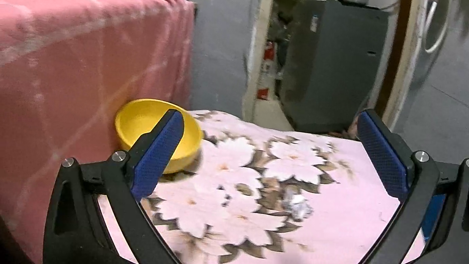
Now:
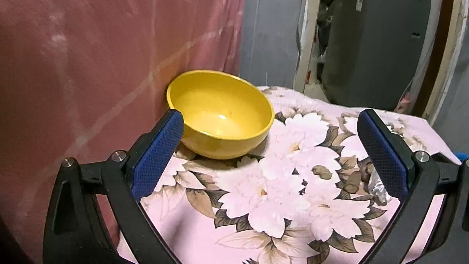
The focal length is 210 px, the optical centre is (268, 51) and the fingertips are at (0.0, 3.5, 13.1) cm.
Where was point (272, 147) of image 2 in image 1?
[204, 165]
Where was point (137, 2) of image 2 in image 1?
[86, 59]
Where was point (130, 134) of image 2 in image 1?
[90, 151]
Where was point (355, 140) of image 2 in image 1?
[279, 162]
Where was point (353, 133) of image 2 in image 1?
[277, 157]
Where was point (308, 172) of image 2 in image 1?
[232, 188]
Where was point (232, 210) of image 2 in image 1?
[165, 214]
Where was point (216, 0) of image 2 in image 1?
[159, 37]
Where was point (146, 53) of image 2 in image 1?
[97, 93]
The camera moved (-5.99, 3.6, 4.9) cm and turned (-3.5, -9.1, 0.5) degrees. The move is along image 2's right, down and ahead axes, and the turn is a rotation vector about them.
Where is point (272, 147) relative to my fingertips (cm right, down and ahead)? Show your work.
In image 1: (204, 165)
Lens distortion: too large to triangulate
Depth ≈ 27.1 cm
Right of the camera ≈ 0.5 cm
Down from the camera ≈ 13.2 cm
Offset = (right, down, depth) - fingertips = (0.5, 13.2, 27.1) - (0.0, 3.5, 13.1) = (0.5, 9.7, 14.0) cm
Between the fingers? no
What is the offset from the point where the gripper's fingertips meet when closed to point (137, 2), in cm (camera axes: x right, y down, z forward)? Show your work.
In image 1: (86, 59)
Lens distortion: too large to triangulate
Depth ≈ 13.1 cm
Right of the camera ≈ -9.7 cm
Down from the camera ≈ -3.6 cm
Offset = (right, down, depth) - fingertips = (-9.7, -3.6, 13.1) - (0.0, 3.5, 13.1) = (-9.7, -7.1, 0.0) cm
Between the fingers? no
